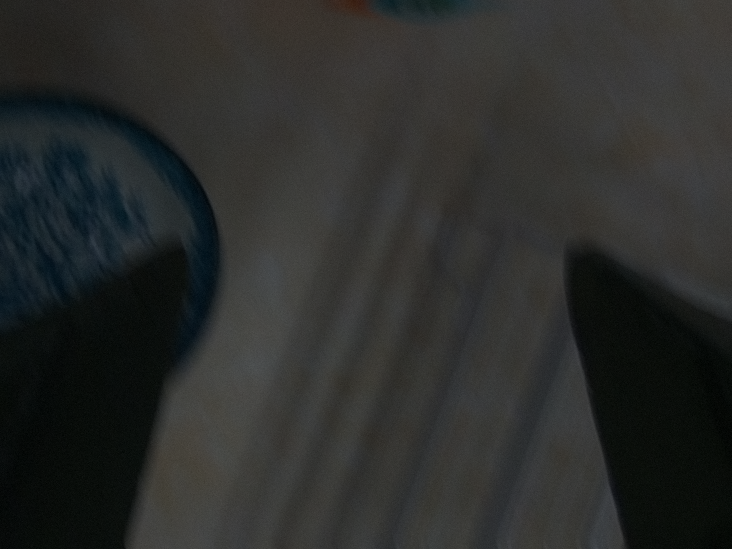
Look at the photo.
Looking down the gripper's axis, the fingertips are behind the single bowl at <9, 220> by 6.5 cm.
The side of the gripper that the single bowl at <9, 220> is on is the left.
